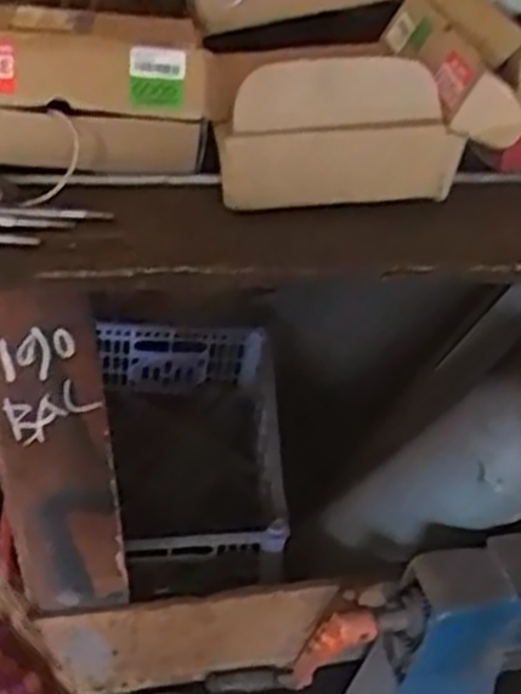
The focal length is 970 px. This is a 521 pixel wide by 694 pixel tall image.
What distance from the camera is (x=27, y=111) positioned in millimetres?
955

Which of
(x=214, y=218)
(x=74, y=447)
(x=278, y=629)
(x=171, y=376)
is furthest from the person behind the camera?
(x=171, y=376)

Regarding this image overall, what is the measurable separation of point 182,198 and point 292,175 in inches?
4.16

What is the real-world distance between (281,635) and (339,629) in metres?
0.209

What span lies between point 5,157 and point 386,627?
0.656 metres

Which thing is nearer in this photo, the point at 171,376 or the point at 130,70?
the point at 130,70

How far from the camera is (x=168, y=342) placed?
5.310 ft

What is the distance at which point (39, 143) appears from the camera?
0.954m

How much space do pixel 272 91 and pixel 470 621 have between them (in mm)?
604

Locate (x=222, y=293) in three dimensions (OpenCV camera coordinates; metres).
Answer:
(-0.068, -0.093, 1.758)

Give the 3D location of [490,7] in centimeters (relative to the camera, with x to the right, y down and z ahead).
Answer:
(23.0, -33.6, 102.7)

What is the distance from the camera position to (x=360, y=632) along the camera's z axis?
106.1 cm

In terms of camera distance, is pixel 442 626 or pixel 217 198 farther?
pixel 442 626

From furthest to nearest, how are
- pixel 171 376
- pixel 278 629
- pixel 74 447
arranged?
pixel 171 376, pixel 278 629, pixel 74 447

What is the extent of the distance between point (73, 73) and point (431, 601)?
2.154ft

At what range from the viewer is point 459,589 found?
106.2cm

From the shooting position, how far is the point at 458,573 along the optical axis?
1.076 m

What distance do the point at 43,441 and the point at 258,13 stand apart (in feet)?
2.070

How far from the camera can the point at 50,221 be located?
913 millimetres

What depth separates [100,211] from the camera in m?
0.918

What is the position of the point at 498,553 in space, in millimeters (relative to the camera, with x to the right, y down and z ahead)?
(275, 239, 1101)

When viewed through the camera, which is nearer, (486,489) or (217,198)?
(217,198)

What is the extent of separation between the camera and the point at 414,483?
1.177 metres
